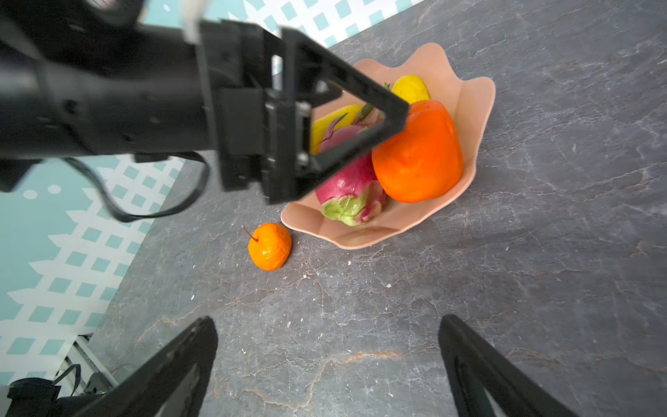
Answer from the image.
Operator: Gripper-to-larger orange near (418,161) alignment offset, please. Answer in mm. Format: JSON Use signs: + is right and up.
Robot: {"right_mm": 68, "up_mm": 33}
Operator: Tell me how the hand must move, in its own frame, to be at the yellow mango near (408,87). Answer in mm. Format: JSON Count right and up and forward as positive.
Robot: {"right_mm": 94, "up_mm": 74, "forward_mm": 224}
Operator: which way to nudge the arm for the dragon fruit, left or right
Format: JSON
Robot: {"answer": "right"}
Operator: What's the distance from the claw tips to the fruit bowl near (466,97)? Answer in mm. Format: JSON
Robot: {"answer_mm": 243}
